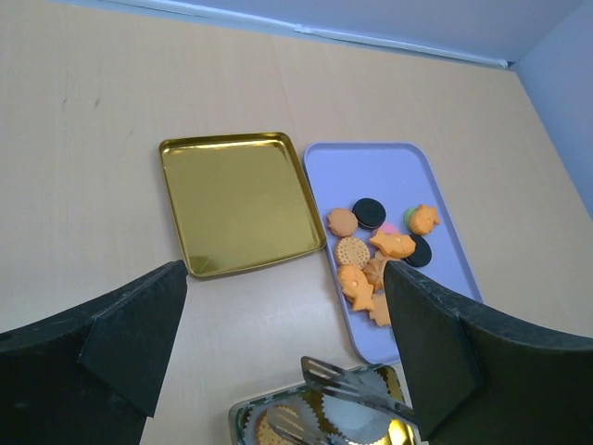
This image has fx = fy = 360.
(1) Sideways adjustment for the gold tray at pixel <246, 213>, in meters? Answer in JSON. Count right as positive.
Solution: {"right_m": -0.058}
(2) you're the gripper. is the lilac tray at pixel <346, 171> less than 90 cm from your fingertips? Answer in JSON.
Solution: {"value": true}
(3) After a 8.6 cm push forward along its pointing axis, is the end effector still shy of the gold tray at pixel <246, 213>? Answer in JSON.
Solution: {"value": true}
